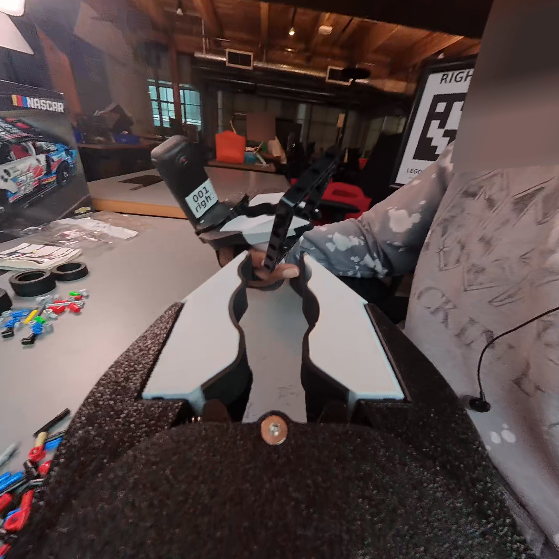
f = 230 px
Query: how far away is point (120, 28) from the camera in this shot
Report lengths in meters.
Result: 3.977 m from the camera.
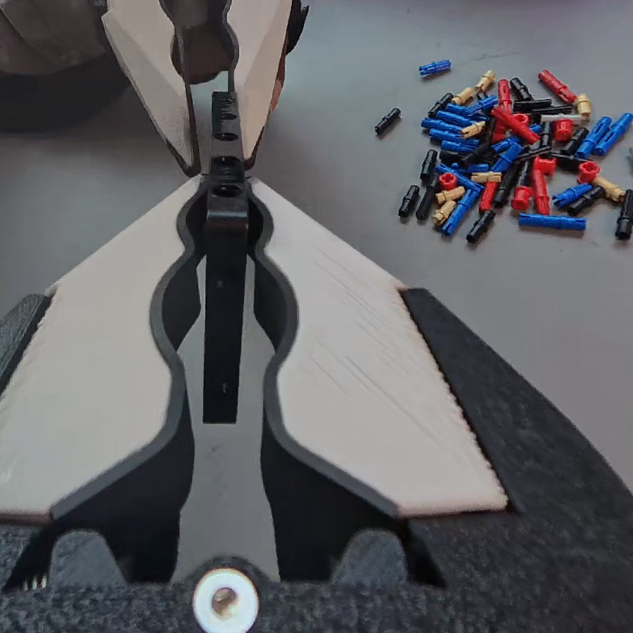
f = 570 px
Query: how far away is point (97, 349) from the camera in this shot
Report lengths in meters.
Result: 0.081 m from the camera.
